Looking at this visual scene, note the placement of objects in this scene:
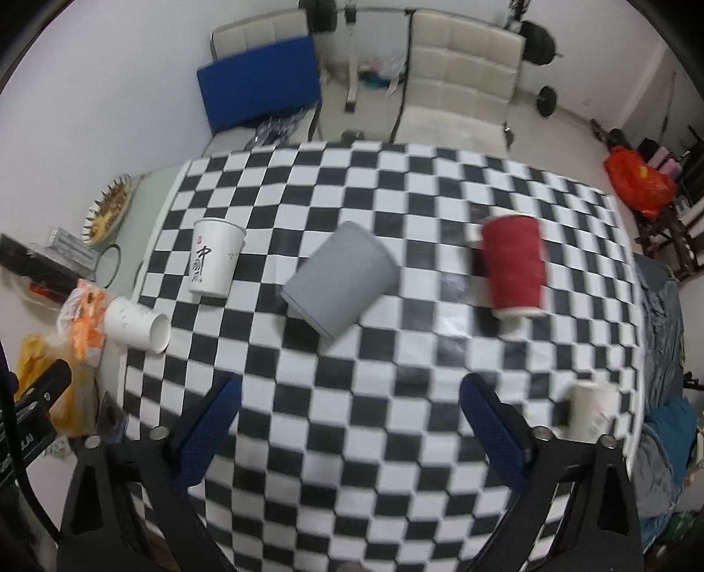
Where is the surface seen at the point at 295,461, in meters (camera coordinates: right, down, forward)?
(-0.061, 0.179, 0.255)

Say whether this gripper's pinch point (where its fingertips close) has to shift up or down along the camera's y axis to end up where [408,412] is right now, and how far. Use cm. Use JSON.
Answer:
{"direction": "down", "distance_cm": 8.4}

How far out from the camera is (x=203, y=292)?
27.0 centimetres

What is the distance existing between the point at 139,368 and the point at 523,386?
1.667 ft

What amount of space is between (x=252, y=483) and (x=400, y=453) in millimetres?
174

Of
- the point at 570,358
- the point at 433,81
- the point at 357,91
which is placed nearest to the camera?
the point at 570,358

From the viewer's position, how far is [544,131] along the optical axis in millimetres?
1367

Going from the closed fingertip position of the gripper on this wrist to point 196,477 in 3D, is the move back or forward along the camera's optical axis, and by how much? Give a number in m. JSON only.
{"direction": "back", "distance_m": 0.061}

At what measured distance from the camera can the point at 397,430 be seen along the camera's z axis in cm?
26.0

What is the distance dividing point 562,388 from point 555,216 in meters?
0.260

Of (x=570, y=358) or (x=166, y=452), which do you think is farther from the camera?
(x=570, y=358)

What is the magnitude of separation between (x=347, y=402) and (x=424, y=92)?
1023 mm

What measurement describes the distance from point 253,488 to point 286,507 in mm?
44

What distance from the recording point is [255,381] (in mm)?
282

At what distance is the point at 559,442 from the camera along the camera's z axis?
0.198 ft

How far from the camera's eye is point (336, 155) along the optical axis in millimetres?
366

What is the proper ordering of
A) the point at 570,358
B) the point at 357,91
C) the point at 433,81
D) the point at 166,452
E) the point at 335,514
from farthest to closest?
the point at 357,91
the point at 433,81
the point at 570,358
the point at 335,514
the point at 166,452

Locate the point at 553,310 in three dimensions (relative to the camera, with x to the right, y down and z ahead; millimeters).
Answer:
(266, 16, 284)

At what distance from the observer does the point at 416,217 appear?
329 mm

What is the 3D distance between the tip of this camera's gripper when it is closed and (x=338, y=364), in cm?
15.9

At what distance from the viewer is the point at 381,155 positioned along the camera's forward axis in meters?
0.362

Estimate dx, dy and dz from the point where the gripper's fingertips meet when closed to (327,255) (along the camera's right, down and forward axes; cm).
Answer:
(-2.3, -7.6, 12.0)

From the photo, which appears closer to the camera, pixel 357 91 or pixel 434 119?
pixel 434 119

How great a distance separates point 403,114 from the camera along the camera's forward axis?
0.805m

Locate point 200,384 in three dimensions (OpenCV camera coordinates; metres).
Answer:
(-0.183, 0.105, 0.282)

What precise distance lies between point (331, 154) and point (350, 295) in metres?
0.254

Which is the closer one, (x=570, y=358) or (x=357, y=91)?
(x=570, y=358)
